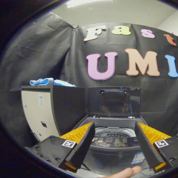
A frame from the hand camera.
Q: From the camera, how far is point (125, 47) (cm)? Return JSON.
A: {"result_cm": 65.2}
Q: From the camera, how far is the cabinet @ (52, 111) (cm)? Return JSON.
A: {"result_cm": 28.3}
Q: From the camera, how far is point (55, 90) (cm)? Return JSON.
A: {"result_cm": 30.2}
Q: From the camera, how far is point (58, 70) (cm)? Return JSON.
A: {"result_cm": 88.0}
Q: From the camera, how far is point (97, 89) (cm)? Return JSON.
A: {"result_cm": 54.8}
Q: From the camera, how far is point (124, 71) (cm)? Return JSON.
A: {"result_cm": 65.0}
